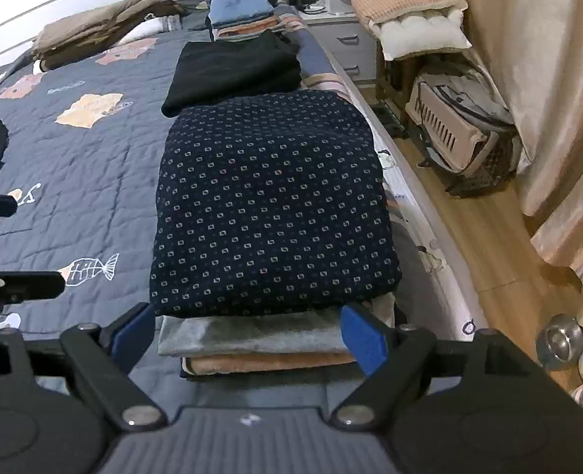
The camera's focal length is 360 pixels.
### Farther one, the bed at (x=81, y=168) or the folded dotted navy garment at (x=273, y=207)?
Of the bed at (x=81, y=168) and the folded dotted navy garment at (x=273, y=207), the one with the larger depth is the bed.

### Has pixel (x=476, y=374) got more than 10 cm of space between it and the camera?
No

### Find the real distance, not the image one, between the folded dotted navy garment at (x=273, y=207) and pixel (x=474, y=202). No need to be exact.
The distance of the folded dotted navy garment at (x=273, y=207) from pixel (x=474, y=202) is about 107 cm.

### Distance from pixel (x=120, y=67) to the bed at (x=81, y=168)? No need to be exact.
distance from the bed at (x=81, y=168) to pixel (x=120, y=67) is roughly 55 cm

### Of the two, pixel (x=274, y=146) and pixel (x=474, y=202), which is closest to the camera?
Comparing pixel (x=274, y=146) and pixel (x=474, y=202), the smaller distance from the camera belongs to pixel (x=274, y=146).

